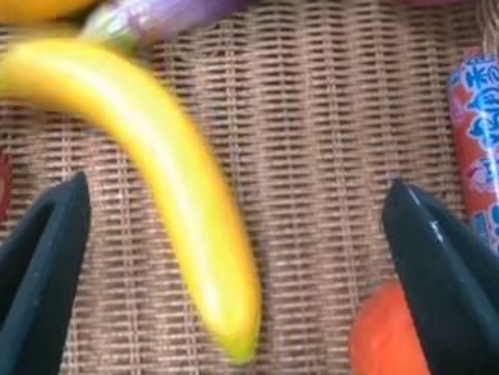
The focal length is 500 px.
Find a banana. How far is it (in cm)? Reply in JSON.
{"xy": [61, 72], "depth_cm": 22.8}
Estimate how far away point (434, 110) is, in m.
0.28
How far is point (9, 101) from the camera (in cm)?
25.4
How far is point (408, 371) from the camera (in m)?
0.19
